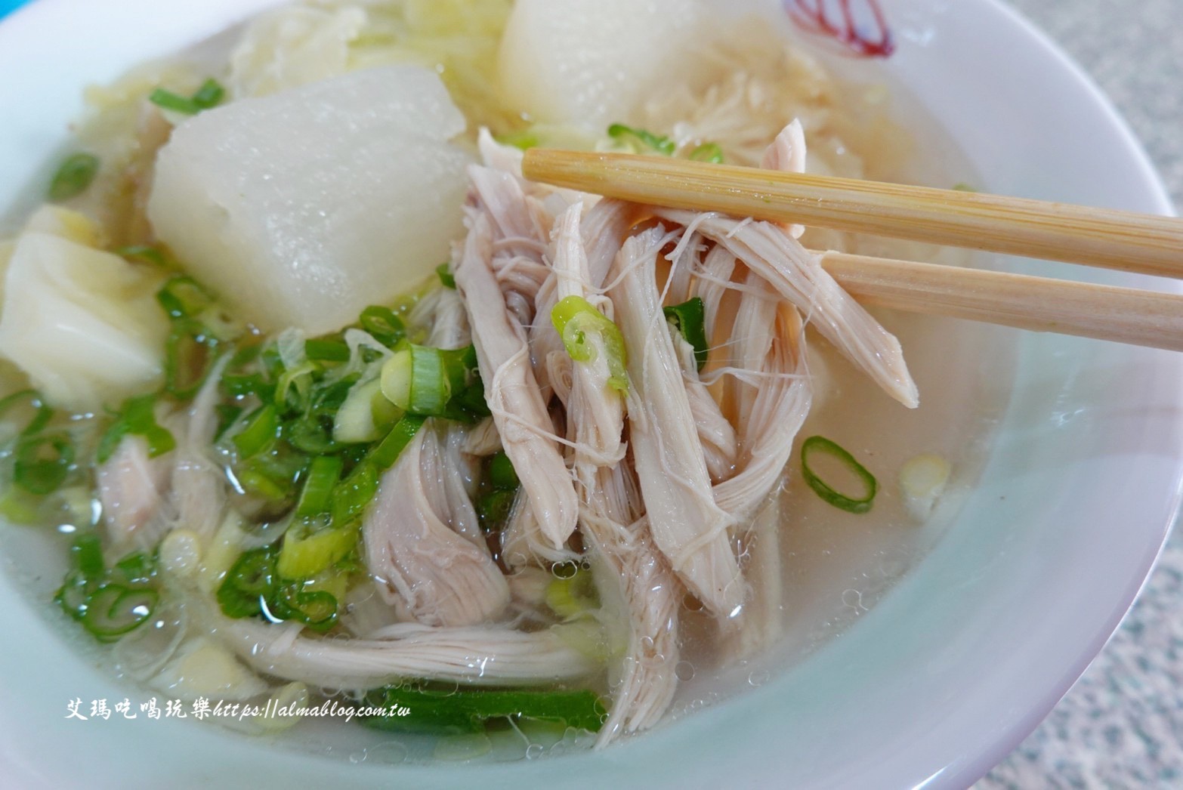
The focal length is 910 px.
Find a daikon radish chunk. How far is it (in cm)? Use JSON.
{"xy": [316, 195], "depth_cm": 14.1}
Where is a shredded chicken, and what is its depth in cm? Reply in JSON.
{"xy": [670, 436], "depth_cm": 10.6}
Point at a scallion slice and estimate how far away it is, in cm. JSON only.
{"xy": [587, 324], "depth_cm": 10.5}
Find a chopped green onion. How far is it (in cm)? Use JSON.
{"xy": [482, 708], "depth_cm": 10.8}
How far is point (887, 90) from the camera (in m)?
0.161
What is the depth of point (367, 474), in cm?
11.7
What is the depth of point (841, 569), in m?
0.120
